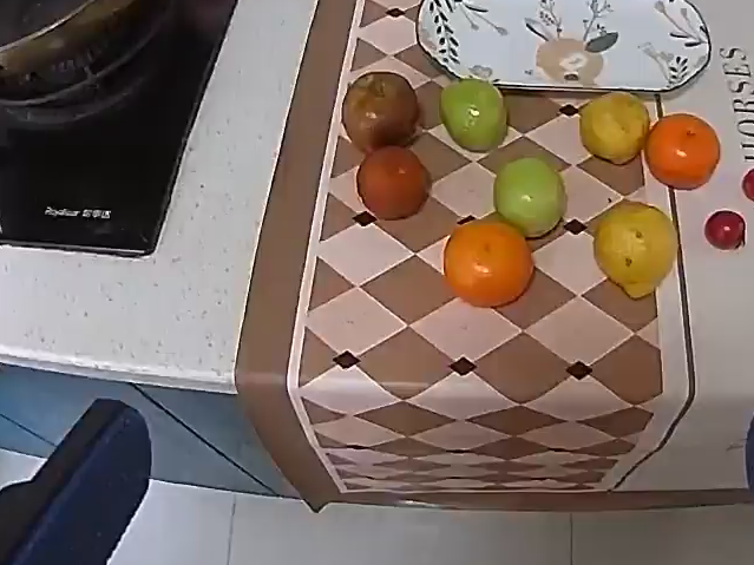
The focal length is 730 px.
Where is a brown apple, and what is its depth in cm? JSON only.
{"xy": [380, 110], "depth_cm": 57.7}
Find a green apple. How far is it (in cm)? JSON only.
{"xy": [474, 113], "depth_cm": 58.3}
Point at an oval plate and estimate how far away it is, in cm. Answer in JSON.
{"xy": [563, 31], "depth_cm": 68.8}
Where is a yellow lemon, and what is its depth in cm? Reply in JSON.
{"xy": [614, 127], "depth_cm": 57.3}
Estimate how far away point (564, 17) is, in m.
0.698
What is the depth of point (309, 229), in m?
0.575
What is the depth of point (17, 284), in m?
0.546
